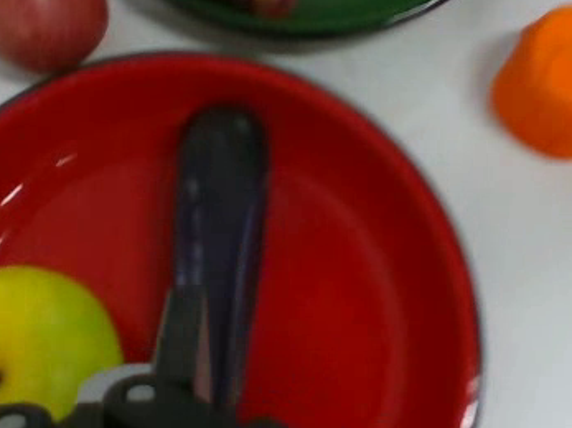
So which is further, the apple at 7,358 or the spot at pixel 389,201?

spot at pixel 389,201

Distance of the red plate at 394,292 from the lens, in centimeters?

42

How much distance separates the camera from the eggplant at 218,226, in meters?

0.39

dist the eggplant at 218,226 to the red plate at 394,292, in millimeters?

81

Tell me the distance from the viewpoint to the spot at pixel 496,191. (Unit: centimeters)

44

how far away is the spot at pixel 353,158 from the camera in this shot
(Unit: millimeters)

417

